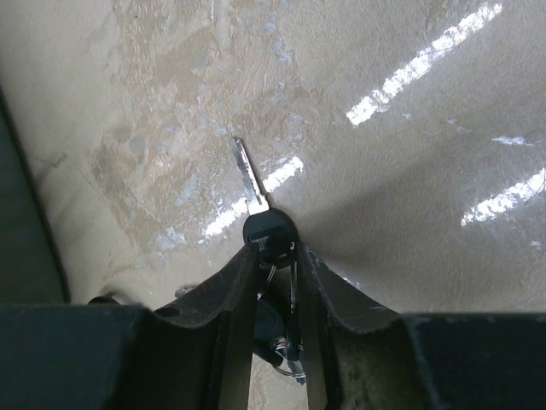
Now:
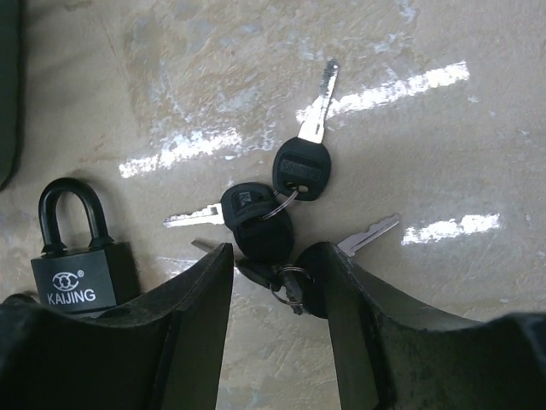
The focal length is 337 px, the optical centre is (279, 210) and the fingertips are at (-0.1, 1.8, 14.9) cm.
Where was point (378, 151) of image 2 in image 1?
[316, 193]
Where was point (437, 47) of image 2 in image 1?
[324, 76]
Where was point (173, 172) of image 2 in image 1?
[167, 267]
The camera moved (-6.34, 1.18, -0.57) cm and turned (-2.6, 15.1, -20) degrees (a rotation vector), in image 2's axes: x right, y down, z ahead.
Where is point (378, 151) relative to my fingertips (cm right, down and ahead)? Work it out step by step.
Match in image 1: (316, 193)
Lens distortion: small
With the camera's turn undone = (316, 193) rotated by (2.6, -15.1, 20) degrees = (235, 176)
Shift in x = 235 - 378 = -143 px
Pixels from centre = 235 - 279 = -44 px
Depth = (focal length * move right - pixels from centre * move ahead) / shift = (337 * (-6.34) - (-44) * (-0.57)) / (-143) = (-2136.58 - 25.08) / (-143) = -2161.66 / (-143) = 15.1 cm
Right of the camera = (x - centre x) * depth / focal length = (378 - 279) * 15.1 / 337 = 4.4 cm
Down from the camera = (y - centre y) * depth / focal length = (151 - 210) * 15.1 / 337 = -2.6 cm
From the fingertips = (right, down, depth) - fingertips = (4.4, -2.6, 15.1) - (-0.1, 1.8, 14.9) = (4.5, -4.4, 0.2) cm
Between the fingers? no
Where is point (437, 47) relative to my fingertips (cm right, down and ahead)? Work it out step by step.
Match in image 1: (324, 76)
Lens distortion: small
With the camera's turn undone = (324, 76) rotated by (2.6, -15.1, 20) degrees = (282, 69)
Shift in x = 282 - 437 = -155 px
Pixels from centre = 282 - 279 = 3 px
Depth = (focal length * move right - pixels from centre * move ahead) / shift = (337 * (-6.34) - 3 * (-0.57)) / (-155) = (-2136.58 - (-1.71)) / (-155) = -2134.87 / (-155) = 13.8 cm
Right of the camera = (x - centre x) * depth / focal length = (437 - 279) * 13.8 / 337 = 6.5 cm
Down from the camera = (y - centre y) * depth / focal length = (47 - 210) * 13.8 / 337 = -6.7 cm
From the fingertips = (right, down, depth) - fingertips = (6.5, -6.7, 13.8) - (-0.1, 1.8, 14.9) = (6.6, -8.5, -1.1) cm
Between the fingers? no
